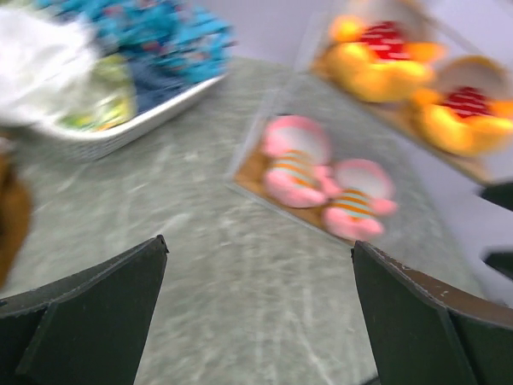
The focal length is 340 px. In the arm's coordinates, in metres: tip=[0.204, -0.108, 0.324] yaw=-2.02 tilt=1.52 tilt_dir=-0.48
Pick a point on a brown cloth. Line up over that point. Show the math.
Brown cloth: pixel (15, 204)
Going straight down, the gripper lands at: (138, 364)
Gap right in the picture ~ -0.173 m
Gap up in the picture ~ 0.142 m
Picture right, in the arm's axes = (cos(yaw), sin(yaw)) = (cos(-2.02), sin(-2.02)) = (-0.434, -0.901)
Picture up, in the arm's axes = (-sin(yaw), cos(yaw)) = (0.901, -0.434)
Move = gap right * picture right + gap up * picture up = -0.173 * (-0.434, -0.901) + 0.142 * (0.901, -0.434) = (0.203, 0.094) m
Target = tip + move = (0.204, -0.108) + (0.203, 0.094) = (0.407, -0.014) m
Distance to move = sqrt(0.203**2 + 0.094**2) = 0.224 m
Lined up to begin with (within 0.02 m)? 0.224 >= 0.02, so no
